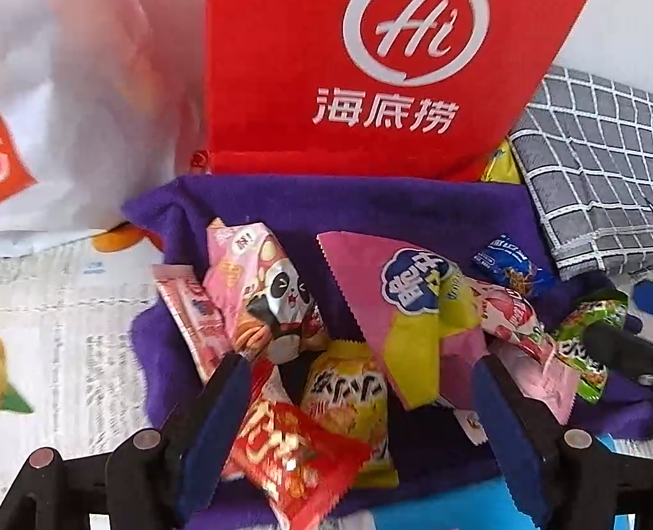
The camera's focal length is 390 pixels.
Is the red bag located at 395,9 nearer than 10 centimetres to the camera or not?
Nope

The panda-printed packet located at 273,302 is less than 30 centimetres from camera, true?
Yep

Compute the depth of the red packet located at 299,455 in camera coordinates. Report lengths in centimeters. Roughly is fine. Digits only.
15

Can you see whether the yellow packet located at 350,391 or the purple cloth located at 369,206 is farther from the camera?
purple cloth

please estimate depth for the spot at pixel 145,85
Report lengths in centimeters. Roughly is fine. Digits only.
20

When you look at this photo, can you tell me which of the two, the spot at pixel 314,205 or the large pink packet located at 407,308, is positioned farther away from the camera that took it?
spot at pixel 314,205

